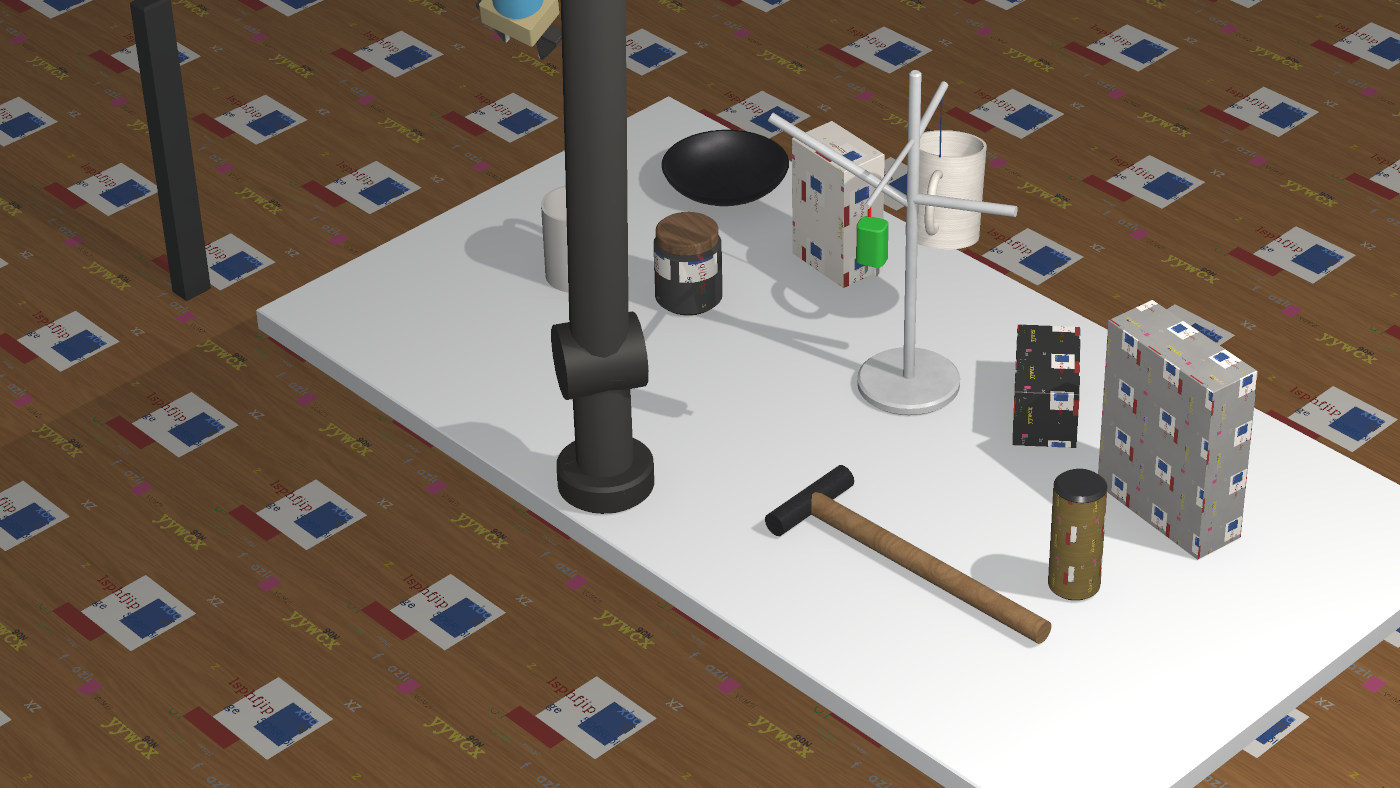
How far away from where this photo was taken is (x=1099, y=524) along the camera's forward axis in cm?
314.6

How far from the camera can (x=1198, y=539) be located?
323.1 centimetres

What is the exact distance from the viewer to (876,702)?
308.6cm

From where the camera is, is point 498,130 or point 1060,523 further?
point 498,130

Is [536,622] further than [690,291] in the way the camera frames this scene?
Yes

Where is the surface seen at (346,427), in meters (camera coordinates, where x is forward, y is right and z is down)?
(4.508, -0.502, 0.048)

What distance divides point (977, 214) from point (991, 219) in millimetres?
1445

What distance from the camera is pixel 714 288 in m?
3.601

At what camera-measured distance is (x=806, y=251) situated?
3.682m

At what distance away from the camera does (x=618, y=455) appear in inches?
130.35

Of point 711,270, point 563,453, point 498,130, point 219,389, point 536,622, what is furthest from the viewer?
point 498,130

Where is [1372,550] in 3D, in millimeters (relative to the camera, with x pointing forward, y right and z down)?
(3253, 689, 160)

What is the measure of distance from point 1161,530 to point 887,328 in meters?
0.457

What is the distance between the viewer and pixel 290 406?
4.551 m

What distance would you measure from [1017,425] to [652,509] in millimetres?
403

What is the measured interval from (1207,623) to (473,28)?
2.549 m

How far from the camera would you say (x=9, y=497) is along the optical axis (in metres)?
4.397
